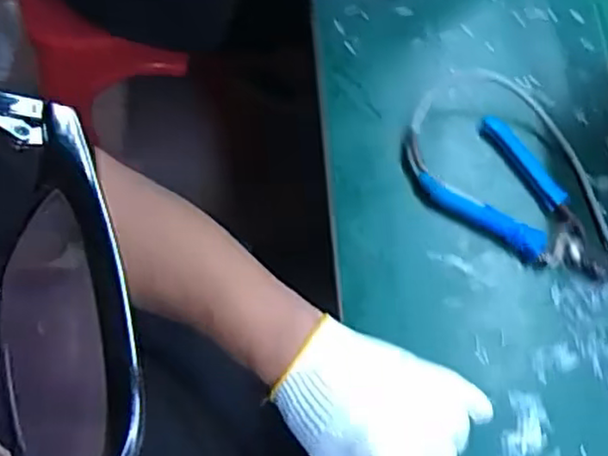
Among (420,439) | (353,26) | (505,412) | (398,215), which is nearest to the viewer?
(420,439)

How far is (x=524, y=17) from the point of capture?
649 millimetres

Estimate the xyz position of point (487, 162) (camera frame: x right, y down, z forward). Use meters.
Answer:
(0.171, -0.061, 0.590)

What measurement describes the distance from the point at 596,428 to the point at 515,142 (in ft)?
0.847

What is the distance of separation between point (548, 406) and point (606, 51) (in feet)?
1.182

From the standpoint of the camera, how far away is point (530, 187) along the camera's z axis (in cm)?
58.6

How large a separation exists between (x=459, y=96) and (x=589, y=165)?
0.140 metres

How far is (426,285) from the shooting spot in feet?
1.826

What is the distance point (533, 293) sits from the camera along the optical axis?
21.66 inches

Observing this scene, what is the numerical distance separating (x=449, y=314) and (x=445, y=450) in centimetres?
12.8

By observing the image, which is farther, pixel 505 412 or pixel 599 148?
pixel 599 148

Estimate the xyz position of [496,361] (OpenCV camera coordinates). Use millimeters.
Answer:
(162, 111, 534)

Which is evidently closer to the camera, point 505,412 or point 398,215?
point 505,412

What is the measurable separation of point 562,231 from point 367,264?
0.175 meters

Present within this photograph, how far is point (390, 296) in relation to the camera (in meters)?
0.559

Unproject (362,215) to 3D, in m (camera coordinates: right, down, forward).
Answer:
(0.055, -0.012, 0.585)

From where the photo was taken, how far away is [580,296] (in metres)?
0.549

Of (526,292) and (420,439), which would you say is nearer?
(420,439)

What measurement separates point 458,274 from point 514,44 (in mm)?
245

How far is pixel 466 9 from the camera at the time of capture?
2.126ft

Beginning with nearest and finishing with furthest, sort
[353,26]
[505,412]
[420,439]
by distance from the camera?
1. [420,439]
2. [505,412]
3. [353,26]

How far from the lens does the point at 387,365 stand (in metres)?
0.479

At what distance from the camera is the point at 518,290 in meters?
0.551
